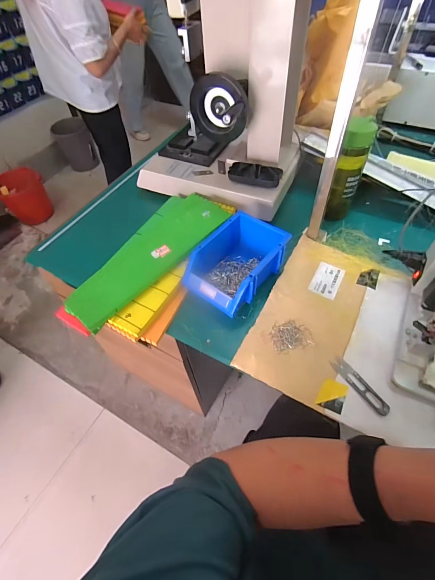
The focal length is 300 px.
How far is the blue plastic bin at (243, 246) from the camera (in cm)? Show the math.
Endpoints: (271, 225), (202, 298)
Real size ~ 18.8 cm
Apparent size = sqrt((271 - 202)**2 + (298 - 225)**2) = 100 px
Depth = focal length * real size / apparent size = 300 * 18.8 / 100 = 56.4 cm
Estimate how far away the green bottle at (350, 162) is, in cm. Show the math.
Endpoints: (365, 116), (335, 221)
Real size ~ 21.0 cm
Apparent size = sqrt((365 - 335)**2 + (221 - 116)**2) = 109 px
Depth = focal length * real size / apparent size = 300 * 21.0 / 109 = 57.8 cm
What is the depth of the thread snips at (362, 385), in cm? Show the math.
Endpoints: (334, 360), (388, 414)
Real size ~ 11.3 cm
Apparent size = sqrt((388 - 334)**2 + (414 - 360)**2) = 76 px
Depth = focal length * real size / apparent size = 300 * 11.3 / 76 = 44.6 cm
